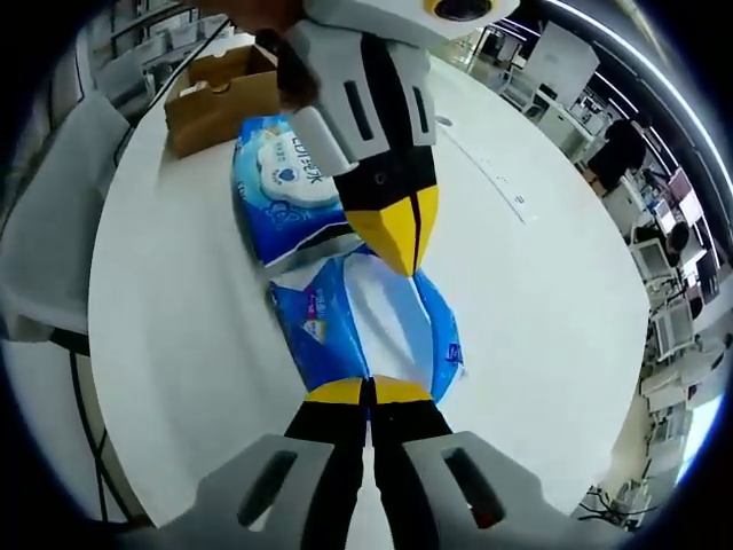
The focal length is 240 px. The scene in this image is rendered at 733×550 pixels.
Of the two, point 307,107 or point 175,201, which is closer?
point 307,107

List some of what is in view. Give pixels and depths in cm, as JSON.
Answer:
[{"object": "blue wipes pack", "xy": [344, 285], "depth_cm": 14.5}]

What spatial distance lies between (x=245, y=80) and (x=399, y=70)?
0.23 m

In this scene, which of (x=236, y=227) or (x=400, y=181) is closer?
(x=400, y=181)

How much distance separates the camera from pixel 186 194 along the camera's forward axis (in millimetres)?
207

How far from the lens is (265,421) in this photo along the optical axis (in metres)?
0.14

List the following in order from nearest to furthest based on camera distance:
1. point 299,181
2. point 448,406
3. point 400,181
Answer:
point 400,181 < point 448,406 < point 299,181

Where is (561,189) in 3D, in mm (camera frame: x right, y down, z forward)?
(449, -188, 399)

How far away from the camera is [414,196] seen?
0.11 meters

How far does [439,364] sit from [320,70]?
16.2 centimetres

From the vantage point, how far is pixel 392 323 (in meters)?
0.14

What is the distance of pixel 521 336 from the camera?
0.684 feet

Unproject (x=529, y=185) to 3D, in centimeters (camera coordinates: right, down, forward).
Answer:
(30.2, -16.0, 35.4)

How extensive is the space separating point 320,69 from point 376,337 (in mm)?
133

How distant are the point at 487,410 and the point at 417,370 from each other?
4.22 inches

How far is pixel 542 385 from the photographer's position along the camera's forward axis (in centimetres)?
18.7

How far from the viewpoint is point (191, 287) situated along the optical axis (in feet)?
0.55

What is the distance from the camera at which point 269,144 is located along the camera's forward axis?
0.680ft
